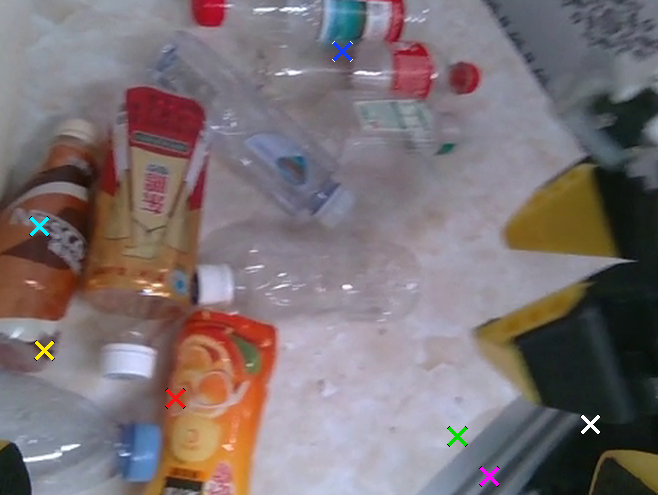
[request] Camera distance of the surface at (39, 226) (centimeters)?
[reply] 30.5 centimetres
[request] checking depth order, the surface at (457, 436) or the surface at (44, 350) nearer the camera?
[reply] the surface at (44, 350)
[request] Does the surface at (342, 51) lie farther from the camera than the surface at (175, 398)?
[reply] yes
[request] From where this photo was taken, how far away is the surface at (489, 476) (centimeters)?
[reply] 45.6 centimetres
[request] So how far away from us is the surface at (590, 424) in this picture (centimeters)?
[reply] 51.2 centimetres
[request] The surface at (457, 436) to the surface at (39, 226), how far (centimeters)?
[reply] 34.3 centimetres
